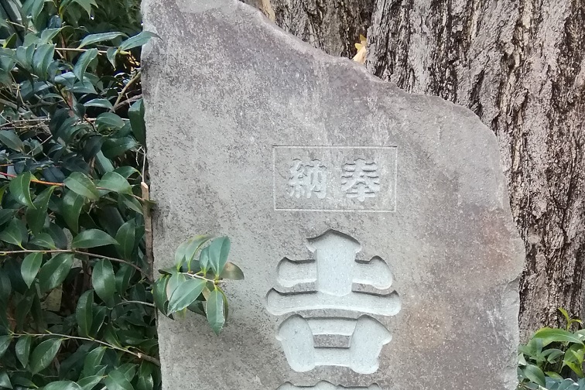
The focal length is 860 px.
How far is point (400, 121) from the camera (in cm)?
113.5
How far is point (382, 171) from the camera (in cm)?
114.6
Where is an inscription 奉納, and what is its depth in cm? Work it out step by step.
Location: (335, 178)
Edges: (273, 176), (395, 179)
Span in pixels = √((395 − 273)² + (179 − 176)²) = 122 px
Real span ≈ 16.4 cm
Distance from the camera = focal length × real span / span in pixels = 860 × 16.4 / 122 = 115.6 cm
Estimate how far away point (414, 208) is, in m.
1.155
